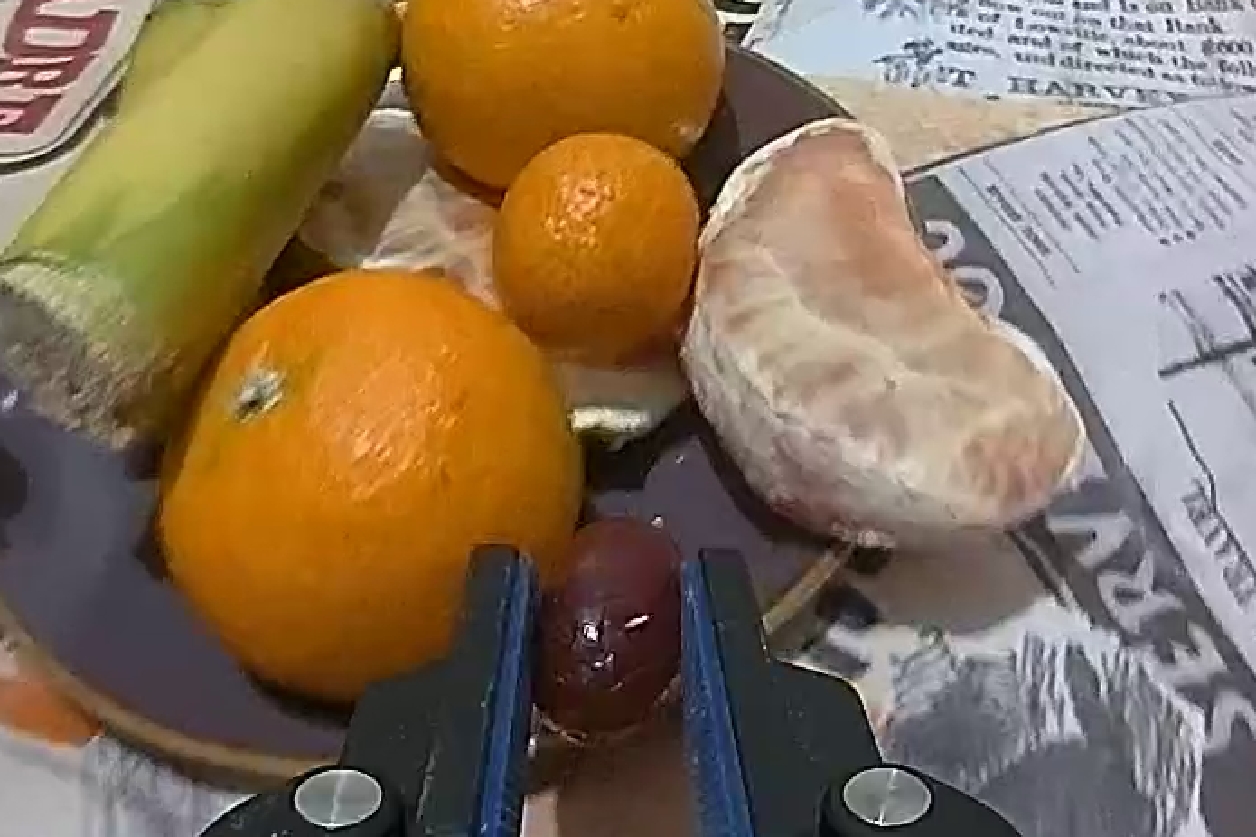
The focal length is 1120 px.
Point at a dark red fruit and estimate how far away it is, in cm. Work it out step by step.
Pixel: (609, 622)
Endpoints: (608, 516), (608, 742)
Span in the image = 742 - 516 = 226 px
Real span ≈ 2.6 cm
Depth = focal length · real span / span in the image = 1120 · 2.6 / 226 = 12.9 cm
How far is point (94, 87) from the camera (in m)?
0.309
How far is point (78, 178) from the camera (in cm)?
15.1
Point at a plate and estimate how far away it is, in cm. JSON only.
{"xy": [85, 564], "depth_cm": 17.8}
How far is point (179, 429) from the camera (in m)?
0.153
